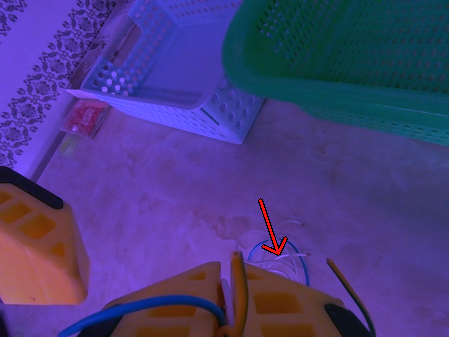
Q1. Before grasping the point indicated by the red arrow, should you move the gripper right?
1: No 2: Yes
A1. 2

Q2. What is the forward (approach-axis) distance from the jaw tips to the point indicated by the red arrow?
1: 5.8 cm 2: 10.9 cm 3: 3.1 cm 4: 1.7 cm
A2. 2

